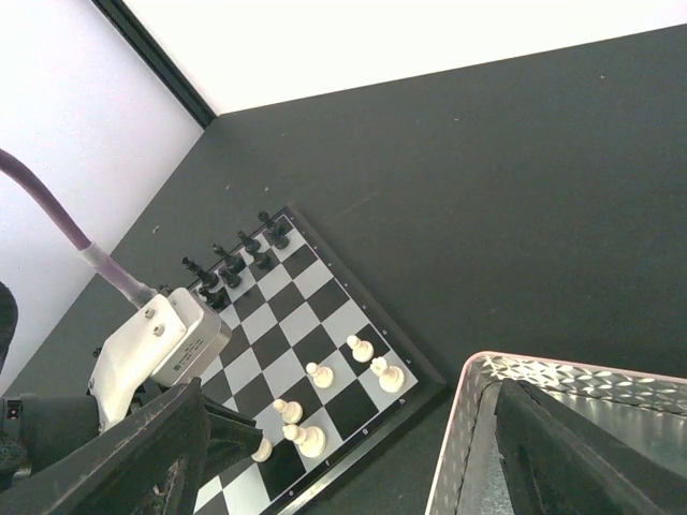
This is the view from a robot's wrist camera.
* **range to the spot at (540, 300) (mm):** 288
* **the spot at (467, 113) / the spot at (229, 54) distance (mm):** 444
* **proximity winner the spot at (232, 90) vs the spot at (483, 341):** spot at (483, 341)
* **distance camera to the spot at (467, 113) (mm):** 447
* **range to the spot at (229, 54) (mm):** 693
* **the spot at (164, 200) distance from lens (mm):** 684
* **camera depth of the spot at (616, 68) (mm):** 384
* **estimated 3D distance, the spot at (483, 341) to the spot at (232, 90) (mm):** 672
